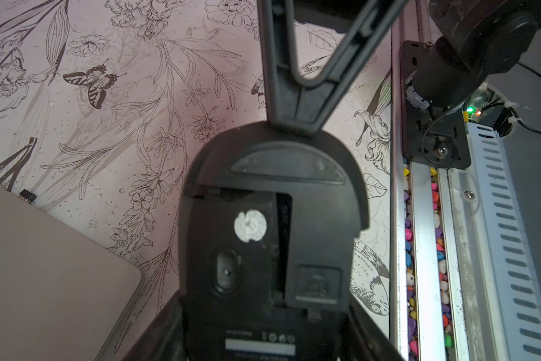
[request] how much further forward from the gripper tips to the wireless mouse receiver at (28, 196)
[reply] 14.8 cm
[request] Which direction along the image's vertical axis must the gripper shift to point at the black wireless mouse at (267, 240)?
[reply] Up
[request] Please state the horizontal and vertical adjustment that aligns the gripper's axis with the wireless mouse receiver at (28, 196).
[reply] Left by 24.6 cm, down by 4.9 cm
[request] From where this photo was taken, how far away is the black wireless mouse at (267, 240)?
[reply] 7.3 cm
